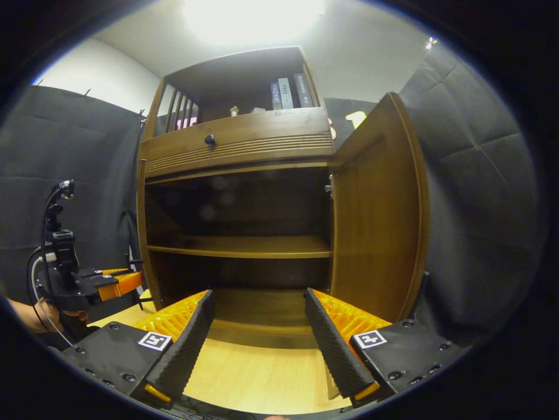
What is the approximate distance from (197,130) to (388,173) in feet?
1.570

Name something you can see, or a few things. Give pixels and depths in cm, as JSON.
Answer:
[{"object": "shoe cabinet", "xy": [240, 145], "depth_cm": 41.6}]

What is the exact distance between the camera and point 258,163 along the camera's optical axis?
1.360 ft

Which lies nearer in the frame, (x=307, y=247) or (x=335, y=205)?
(x=335, y=205)

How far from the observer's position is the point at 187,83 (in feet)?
1.983

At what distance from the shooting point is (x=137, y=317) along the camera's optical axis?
0.468m

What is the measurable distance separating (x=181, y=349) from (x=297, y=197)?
73.2 centimetres

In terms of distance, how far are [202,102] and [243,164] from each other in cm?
74.0

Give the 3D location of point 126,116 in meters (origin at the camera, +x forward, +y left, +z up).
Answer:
(0.935, 1.193, 0.874)

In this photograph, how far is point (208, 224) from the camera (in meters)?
0.789

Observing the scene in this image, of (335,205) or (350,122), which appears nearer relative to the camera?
(335,205)

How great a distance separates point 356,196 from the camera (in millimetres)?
239

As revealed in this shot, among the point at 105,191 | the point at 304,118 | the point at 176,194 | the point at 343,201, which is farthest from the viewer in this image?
the point at 105,191

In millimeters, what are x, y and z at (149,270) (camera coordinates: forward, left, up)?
(450, 400, -213)

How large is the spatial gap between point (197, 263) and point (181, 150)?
0.596 meters

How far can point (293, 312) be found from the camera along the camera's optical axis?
22.04 inches

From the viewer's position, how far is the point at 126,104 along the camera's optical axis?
0.920 meters

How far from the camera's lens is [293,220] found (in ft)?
2.526
